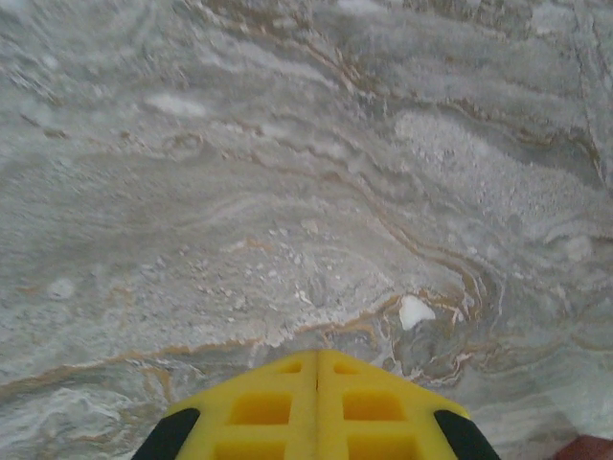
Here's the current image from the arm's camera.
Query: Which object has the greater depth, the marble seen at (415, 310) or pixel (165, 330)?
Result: marble seen at (415, 310)
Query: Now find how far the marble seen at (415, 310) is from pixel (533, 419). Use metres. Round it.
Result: 0.09
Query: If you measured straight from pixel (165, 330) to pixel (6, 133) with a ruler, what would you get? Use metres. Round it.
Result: 0.13
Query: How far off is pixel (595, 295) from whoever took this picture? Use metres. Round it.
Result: 0.24
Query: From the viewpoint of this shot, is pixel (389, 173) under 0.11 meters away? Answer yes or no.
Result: No
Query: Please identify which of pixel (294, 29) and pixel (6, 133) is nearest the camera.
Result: pixel (6, 133)
